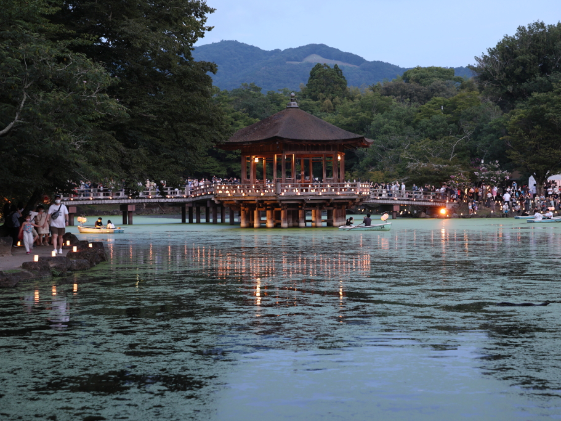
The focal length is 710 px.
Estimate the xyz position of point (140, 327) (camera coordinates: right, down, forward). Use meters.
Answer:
(-1.84, 1.54, 9.35)

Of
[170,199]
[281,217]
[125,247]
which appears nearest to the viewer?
[125,247]

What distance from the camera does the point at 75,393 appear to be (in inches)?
248

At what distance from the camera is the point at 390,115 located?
68842mm

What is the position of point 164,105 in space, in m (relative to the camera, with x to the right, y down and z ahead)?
(-4.16, -3.74, 25.37)

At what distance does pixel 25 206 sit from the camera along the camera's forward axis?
25459 millimetres

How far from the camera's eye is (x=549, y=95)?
165 feet

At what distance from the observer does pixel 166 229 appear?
1601 inches

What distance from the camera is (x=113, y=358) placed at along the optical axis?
24.8ft

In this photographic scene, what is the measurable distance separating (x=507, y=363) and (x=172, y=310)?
17.4 ft

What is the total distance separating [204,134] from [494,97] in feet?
143

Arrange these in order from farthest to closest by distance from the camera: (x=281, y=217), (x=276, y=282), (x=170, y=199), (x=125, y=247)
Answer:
(x=170, y=199), (x=281, y=217), (x=125, y=247), (x=276, y=282)

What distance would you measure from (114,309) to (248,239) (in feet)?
60.8

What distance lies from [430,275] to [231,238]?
15.7 meters

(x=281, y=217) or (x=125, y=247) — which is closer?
(x=125, y=247)

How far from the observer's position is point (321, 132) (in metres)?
39.8

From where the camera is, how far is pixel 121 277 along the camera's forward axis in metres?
15.3

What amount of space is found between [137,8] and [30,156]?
824 centimetres

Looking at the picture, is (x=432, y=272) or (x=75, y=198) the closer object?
(x=432, y=272)

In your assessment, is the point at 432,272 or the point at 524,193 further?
the point at 524,193

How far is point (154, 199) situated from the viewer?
46797 mm

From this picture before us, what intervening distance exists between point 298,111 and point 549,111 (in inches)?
757

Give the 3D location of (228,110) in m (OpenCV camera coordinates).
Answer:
(-5.11, -9.74, 69.24)
